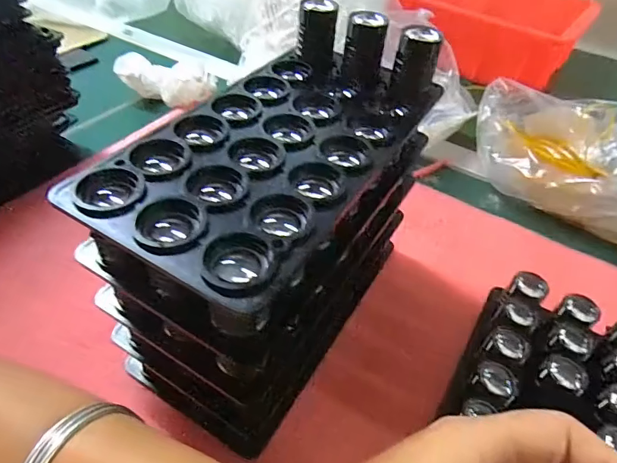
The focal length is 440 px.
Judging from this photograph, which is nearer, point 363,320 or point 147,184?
point 147,184

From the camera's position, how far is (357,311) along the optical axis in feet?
1.01

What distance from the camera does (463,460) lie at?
140 millimetres

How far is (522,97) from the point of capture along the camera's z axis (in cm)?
42.5

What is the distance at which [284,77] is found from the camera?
252 millimetres

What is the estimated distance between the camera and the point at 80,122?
1.399 feet

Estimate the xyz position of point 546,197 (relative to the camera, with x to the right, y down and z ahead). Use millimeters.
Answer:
(217, -31, 402)

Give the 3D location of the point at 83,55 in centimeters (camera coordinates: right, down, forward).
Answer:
(-28.6, -22.3, 54.7)

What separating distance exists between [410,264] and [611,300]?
147 mm

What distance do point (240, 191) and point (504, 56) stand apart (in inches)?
20.05

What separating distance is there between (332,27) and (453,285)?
0.673ft

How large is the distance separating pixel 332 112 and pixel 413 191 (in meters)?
0.20

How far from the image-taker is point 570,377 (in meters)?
0.25

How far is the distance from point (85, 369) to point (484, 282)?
41.7 centimetres

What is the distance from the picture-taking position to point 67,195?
167 millimetres

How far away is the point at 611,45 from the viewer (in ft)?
3.82

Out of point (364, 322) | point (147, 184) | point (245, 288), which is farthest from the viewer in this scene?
point (364, 322)

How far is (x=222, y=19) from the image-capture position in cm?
55.5

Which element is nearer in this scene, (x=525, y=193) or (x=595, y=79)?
(x=525, y=193)

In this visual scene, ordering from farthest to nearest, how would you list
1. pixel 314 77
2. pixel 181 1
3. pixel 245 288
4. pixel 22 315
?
1. pixel 181 1
2. pixel 22 315
3. pixel 314 77
4. pixel 245 288

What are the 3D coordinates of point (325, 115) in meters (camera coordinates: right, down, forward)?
(0.009, -0.061, 0.229)

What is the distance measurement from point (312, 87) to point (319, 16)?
4.3 centimetres

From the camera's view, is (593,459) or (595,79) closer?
(593,459)
